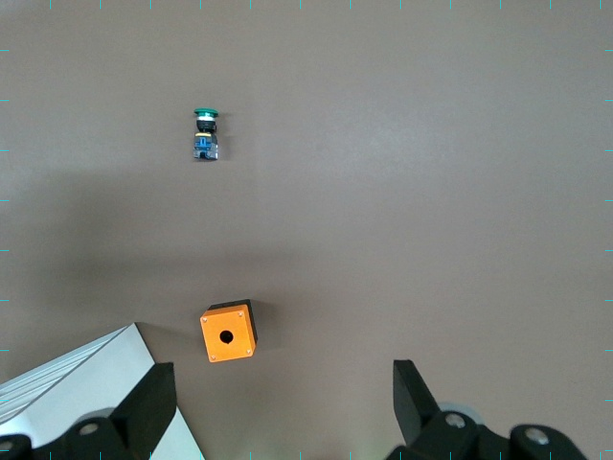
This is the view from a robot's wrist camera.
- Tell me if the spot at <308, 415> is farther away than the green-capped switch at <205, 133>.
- yes
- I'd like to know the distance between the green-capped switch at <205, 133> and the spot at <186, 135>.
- I get 2.1 in.
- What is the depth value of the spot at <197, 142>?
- The camera is 23.0 in from the spot at <197, 142>.
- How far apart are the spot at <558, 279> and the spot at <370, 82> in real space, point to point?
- 18.5 in or so.
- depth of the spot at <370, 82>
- About 23.8 in from the camera.
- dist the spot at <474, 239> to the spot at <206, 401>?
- It's about 22.0 in.
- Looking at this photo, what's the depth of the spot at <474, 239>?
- 24.9 in or so.
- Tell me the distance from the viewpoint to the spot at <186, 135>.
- It's about 24.3 in away.
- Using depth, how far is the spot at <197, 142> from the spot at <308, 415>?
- Looks like 20.4 in.
